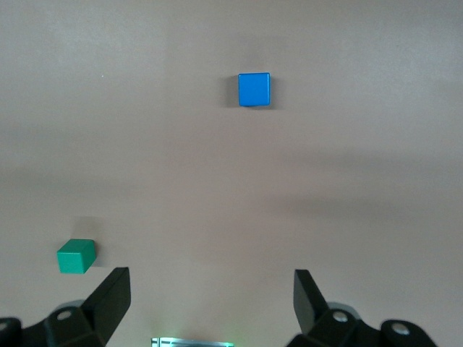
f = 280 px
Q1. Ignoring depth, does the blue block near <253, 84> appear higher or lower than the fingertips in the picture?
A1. Higher

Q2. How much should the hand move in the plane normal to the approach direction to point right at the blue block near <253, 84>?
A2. 1.8 in right, 6.6 in up

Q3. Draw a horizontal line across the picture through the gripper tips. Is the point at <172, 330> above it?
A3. No

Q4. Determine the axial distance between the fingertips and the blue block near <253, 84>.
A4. About 11.6 in

